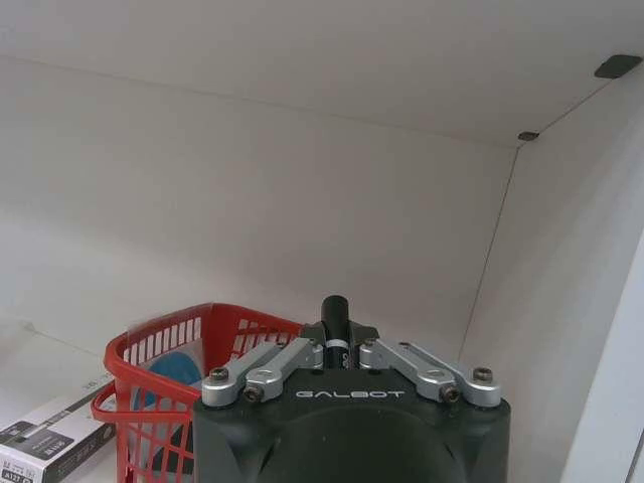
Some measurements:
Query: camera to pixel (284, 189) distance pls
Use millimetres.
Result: 406
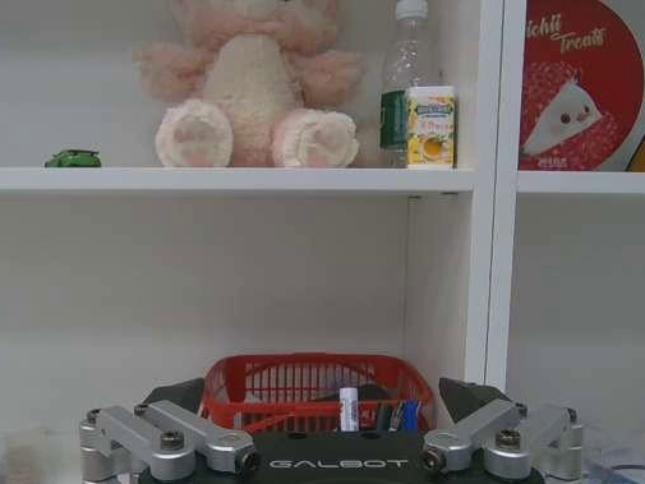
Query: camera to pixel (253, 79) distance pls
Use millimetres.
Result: 538
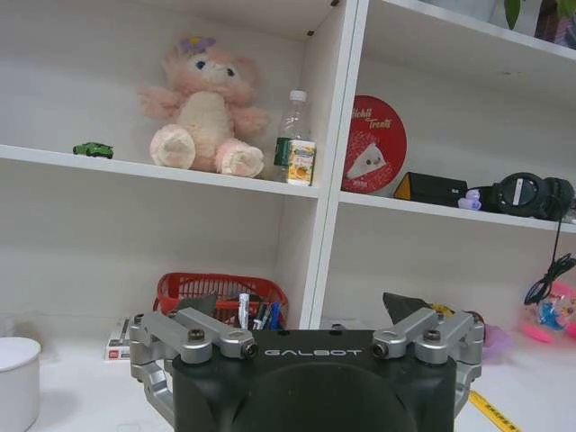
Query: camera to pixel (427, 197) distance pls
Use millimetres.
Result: 816
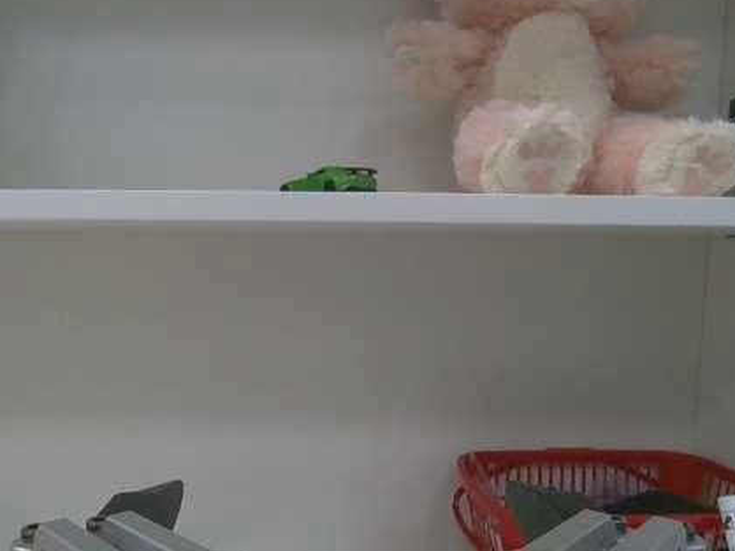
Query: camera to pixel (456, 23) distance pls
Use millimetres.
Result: 611
